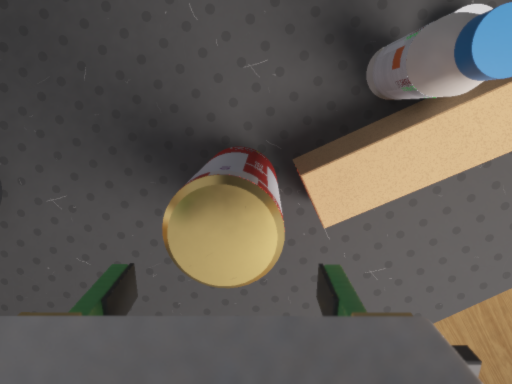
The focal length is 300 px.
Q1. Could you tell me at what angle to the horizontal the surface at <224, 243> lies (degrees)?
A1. 0°.

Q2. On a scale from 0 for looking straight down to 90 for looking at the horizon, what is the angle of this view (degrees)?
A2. 16°.

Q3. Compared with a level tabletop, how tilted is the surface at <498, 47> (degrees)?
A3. 0°.

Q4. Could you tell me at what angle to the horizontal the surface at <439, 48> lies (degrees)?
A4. 71°.

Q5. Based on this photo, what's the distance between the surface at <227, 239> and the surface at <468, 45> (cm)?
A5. 14 centimeters.

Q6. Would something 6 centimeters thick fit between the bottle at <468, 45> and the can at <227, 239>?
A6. Yes.

